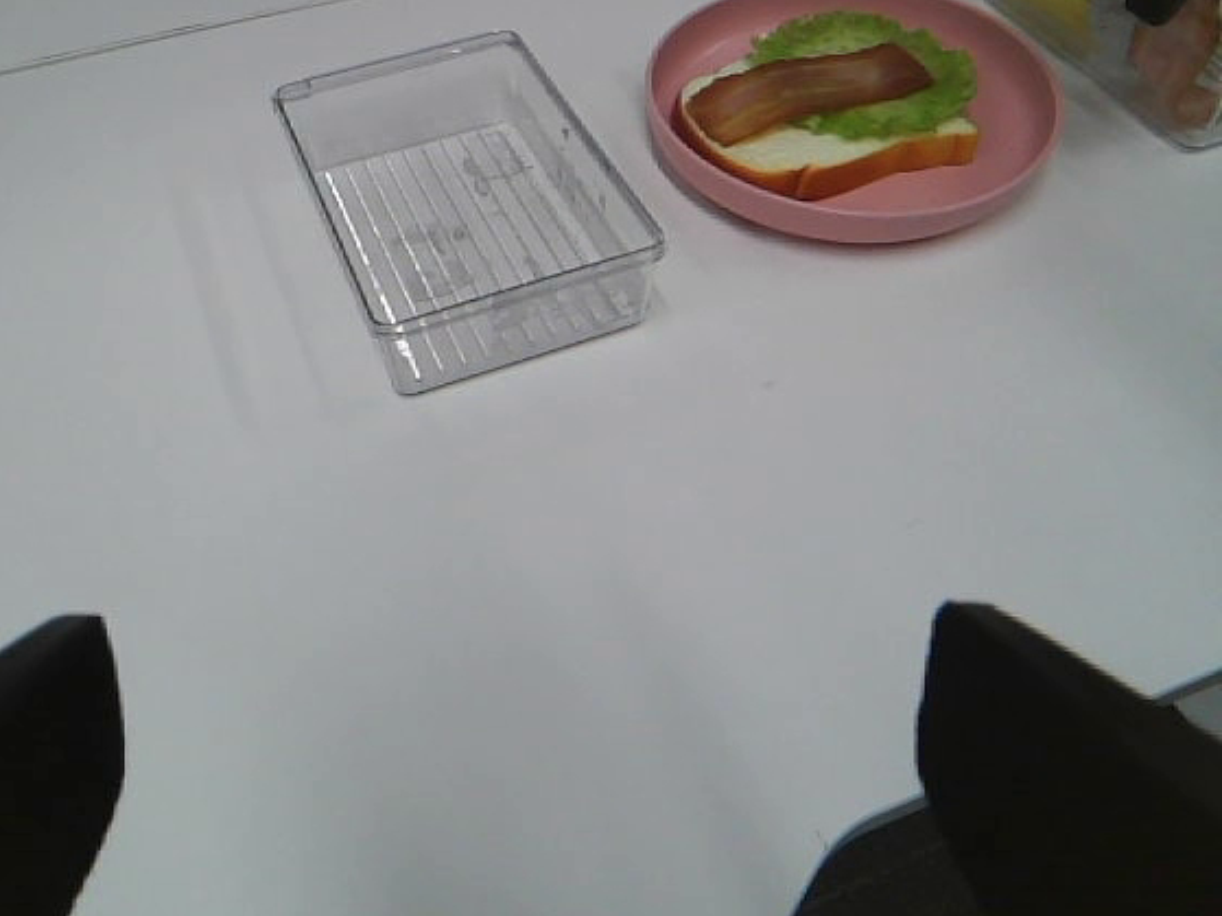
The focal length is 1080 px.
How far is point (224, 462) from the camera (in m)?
0.457
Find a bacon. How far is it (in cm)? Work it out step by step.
Position in the image: (737, 108)
Edge pixels: (694, 118), (915, 57)
Size in pixels = sqrt((915 - 694)**2 + (118 - 57)**2) = 229 px
Actual size ~ 12.6 cm
Distance = focal length * actual size / size in pixels = 1080 * 12.6 / 229 = 59.4 cm
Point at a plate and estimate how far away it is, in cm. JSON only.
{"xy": [912, 206], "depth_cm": 53.9}
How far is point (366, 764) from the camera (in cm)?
36.8
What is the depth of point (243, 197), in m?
0.572
